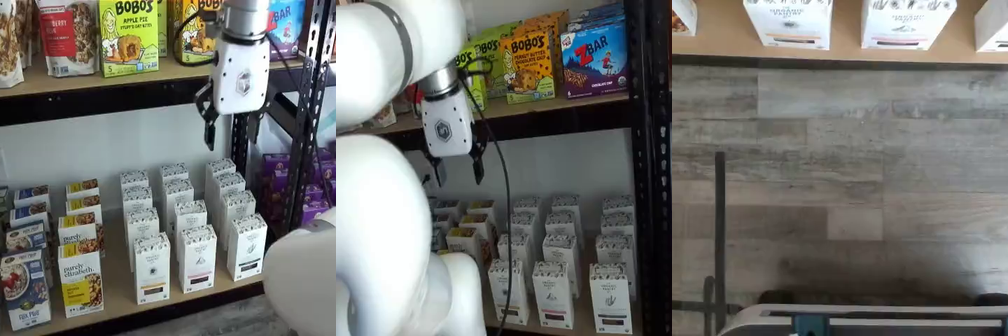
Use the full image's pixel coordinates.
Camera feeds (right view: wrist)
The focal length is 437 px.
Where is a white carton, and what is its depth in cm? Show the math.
Location: (788, 14)
Edge pixels: (749, 18), (831, 18)
Span in pixels = 831 - 749 = 82 px
Physical span ≈ 12.3 cm
Distance = focal length · physical span / span in pixels = 437 · 12.3 / 82 = 65.6 cm
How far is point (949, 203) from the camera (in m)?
0.845
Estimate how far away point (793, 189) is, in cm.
85.3
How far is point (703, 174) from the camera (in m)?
0.857
